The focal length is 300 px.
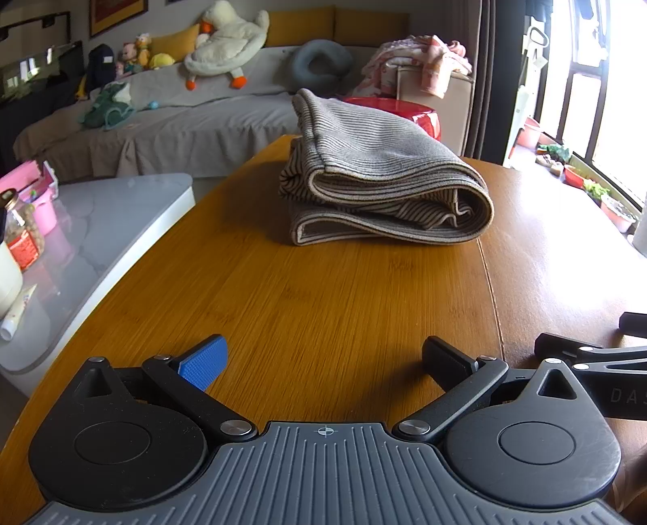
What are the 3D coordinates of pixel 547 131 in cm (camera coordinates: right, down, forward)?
(276.2, -167.1, 270.7)

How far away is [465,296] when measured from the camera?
190 mm

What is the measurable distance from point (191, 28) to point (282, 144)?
5.870ft

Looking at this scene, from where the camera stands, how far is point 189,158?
3.440 feet

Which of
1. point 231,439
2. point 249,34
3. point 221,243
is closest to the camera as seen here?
point 231,439

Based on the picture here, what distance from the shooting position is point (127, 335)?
0.157 m

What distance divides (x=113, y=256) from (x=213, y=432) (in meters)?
0.485

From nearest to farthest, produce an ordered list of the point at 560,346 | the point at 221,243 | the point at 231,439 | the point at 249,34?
the point at 231,439, the point at 560,346, the point at 221,243, the point at 249,34

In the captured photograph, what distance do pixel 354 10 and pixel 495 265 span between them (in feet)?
5.559

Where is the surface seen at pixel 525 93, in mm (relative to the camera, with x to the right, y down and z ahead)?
(1184, -1022, 1269)

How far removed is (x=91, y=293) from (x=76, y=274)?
75 mm

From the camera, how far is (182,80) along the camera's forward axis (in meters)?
1.396

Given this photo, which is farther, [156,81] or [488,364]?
[156,81]

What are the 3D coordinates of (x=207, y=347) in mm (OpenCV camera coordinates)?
(-49, 34, 117)

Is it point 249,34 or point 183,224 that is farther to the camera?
point 249,34

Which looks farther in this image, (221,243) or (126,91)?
(126,91)

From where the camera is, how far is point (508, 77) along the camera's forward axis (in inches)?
39.64

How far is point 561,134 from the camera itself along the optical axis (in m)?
2.407

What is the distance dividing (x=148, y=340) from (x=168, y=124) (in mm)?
1224

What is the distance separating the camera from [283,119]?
952 millimetres

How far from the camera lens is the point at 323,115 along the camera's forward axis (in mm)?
247

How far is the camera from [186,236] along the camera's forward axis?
242mm

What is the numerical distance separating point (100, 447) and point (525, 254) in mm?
298
